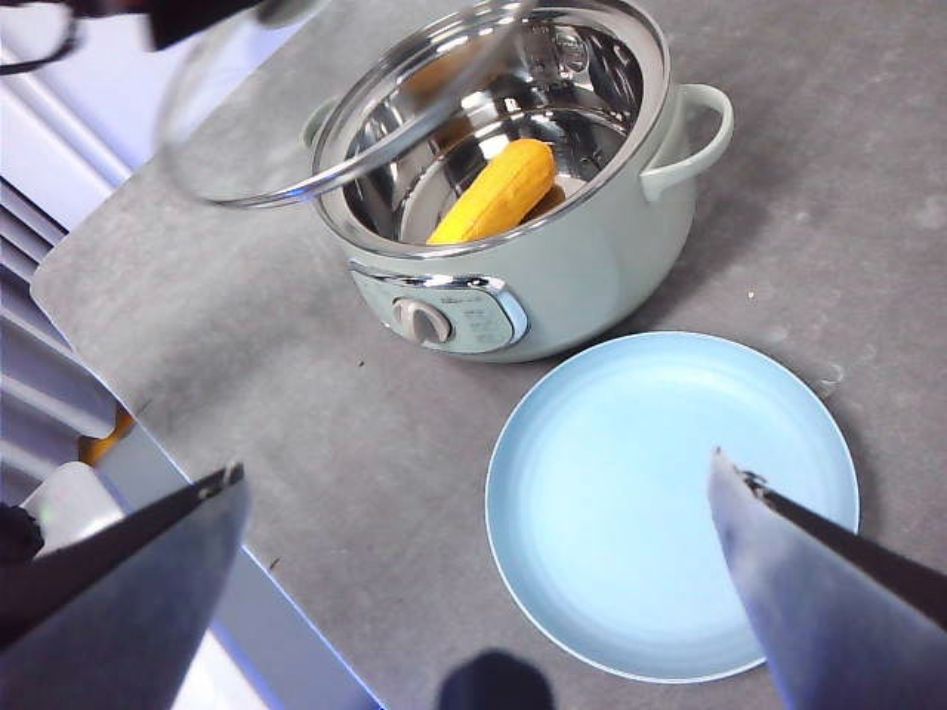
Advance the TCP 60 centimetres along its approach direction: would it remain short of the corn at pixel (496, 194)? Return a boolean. False
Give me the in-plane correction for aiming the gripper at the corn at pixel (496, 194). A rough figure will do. Right by 1 centimetre / up by 1 centimetre
